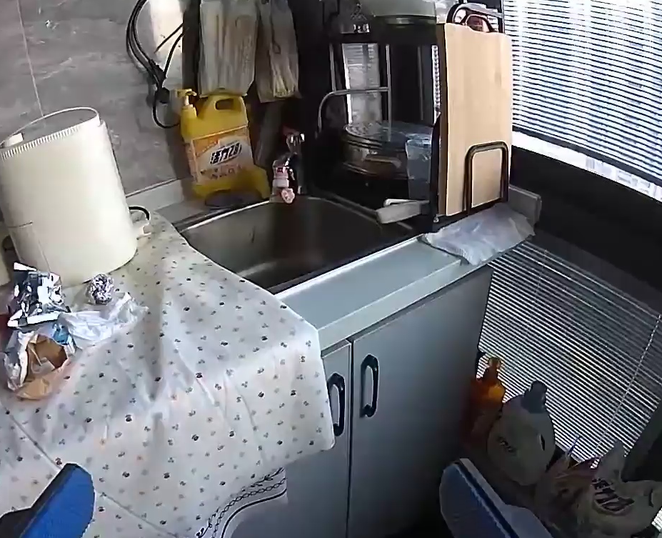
1. I'd like the distance from the camera to point (53, 409). Report lengths in centimeters. No need to be exact.
39 centimetres.
2. How far would I have to move to get from point (240, 217) to point (209, 280) in a straight line (centimeters)? No need to be exact.
29 centimetres.
3. Estimate the distance that separates point (434, 267) and point (506, 31). Report lengths in centimeters. No need to be exact.
51 centimetres.
4. What's the depth of point (434, 267) in this frame (centimeters)? No need to be exact.
63 centimetres.
5. Is point (209, 280) located more distant from the camera compared to point (464, 499)? True or false?
True.
6. What distance is point (180, 491) from the camera at (centimeters)? No need to be exact.
43 centimetres.
7. Estimate how far from the lens point (506, 31) is. Report lengths in centimeters. No need to be exact.
71 centimetres.
8. distance from point (464, 499) to point (53, 409) (centimeters)? No need to be exact.
46 centimetres.
